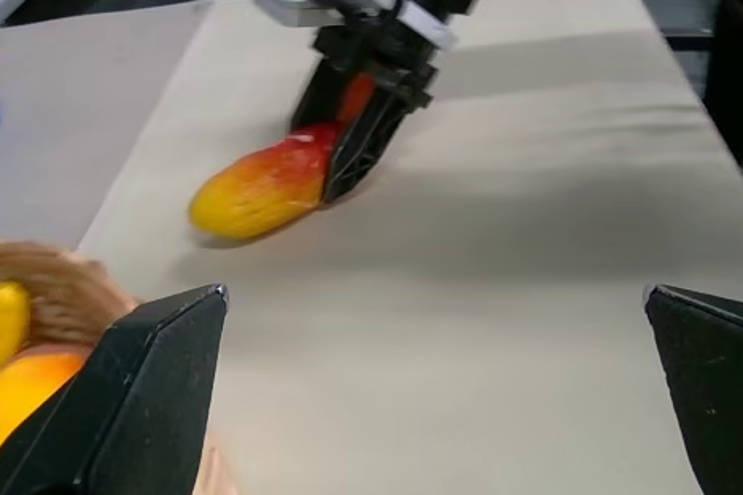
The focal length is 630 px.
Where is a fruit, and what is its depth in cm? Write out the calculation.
Pixel: (271, 187)
Opposite edges: (196, 225), (327, 158)
Size in the image = √((327 − 196)² + (225 − 158)²) = 147 px
Real size ≈ 8.3 cm
Distance from the camera = focal length × real size / size in the image = 630 × 8.3 / 147 = 35.6 cm
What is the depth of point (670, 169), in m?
0.36
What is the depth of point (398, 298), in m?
0.32
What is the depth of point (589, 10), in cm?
51.1
